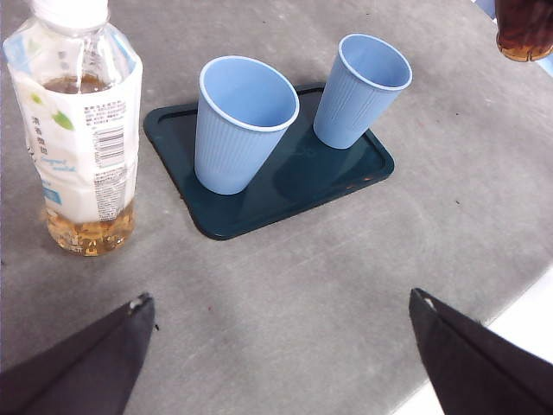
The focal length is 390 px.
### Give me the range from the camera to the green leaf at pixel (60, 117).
about 194 millimeters

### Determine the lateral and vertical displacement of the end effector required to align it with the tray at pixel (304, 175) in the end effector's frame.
right: 23 millimeters, then down: 47 millimeters

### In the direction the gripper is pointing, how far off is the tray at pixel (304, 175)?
about 315 millimeters

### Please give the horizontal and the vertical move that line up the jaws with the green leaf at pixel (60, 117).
left: 110 millimeters, then up: 45 millimeters

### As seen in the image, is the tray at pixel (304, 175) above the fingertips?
yes

